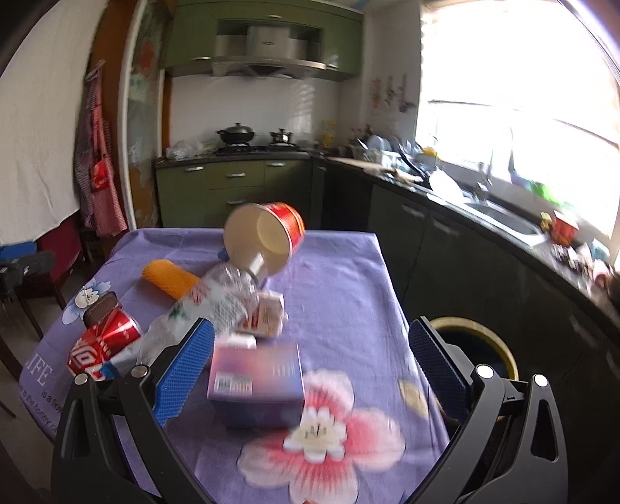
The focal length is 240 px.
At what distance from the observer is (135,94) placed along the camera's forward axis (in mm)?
912

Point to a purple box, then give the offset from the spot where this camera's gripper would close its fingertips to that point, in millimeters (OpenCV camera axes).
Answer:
(257,381), offset (-38, 56, 27)

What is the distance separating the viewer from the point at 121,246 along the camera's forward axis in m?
0.45

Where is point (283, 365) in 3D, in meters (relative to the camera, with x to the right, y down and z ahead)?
(-0.019, 0.085, 0.172)

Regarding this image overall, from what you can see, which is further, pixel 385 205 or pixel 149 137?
pixel 149 137

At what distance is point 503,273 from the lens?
1.752 feet

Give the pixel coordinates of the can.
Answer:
[103,342]

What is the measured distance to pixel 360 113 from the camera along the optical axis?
6.181 feet

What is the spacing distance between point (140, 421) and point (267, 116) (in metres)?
2.45

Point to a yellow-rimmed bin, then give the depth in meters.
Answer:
[474, 344], 0.374 meters

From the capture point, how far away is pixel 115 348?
0.19 meters

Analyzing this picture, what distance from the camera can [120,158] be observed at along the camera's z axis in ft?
2.99

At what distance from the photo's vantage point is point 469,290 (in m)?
0.67

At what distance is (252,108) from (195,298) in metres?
2.31

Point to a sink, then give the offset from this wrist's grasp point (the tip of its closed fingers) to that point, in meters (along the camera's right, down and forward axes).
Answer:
(503,216), offset (0.885, -0.211, 0.663)

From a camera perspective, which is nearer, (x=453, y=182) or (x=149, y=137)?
(x=453, y=182)

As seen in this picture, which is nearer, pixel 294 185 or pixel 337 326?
pixel 337 326

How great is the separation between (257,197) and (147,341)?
5.926ft

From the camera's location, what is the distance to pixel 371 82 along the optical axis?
5.692 ft

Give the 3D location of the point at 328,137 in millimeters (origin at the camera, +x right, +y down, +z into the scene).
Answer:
(209, -1184, 2187)

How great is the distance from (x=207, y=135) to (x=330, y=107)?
4.271ft
